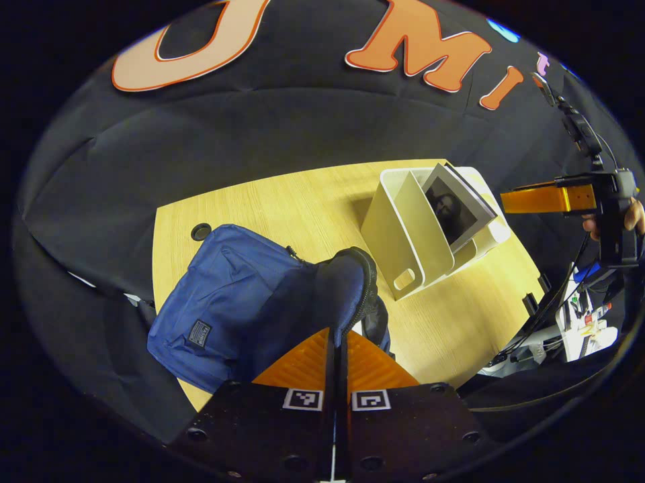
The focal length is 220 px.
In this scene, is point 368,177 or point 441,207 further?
point 368,177

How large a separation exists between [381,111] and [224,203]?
20.31 inches

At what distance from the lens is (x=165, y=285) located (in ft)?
1.302

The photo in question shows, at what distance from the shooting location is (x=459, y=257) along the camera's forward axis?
440 mm

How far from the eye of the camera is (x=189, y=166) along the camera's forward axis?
0.437 metres

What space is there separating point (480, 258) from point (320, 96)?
0.695 meters

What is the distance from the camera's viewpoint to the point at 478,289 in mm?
494

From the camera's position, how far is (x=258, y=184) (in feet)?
1.994

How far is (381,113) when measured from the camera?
1.534ft

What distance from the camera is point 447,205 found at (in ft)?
1.260

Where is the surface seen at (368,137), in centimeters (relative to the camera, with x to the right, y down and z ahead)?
(13.4, -35.7, 56.5)

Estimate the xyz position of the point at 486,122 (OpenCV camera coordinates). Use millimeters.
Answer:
(679, -581, 569)

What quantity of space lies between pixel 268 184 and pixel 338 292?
541 millimetres

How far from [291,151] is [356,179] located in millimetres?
241

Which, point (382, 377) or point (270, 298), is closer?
point (382, 377)

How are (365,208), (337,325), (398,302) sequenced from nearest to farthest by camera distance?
(337,325), (398,302), (365,208)

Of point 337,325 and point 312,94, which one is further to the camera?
point 312,94

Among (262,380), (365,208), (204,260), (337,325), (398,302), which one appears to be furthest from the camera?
(365,208)

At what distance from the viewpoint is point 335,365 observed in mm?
94

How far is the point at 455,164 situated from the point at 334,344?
1172mm

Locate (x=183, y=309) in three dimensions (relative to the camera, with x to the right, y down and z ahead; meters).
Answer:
(-0.241, 0.131, 0.298)

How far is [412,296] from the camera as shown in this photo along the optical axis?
0.465 meters

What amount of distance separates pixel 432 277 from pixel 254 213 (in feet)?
1.575
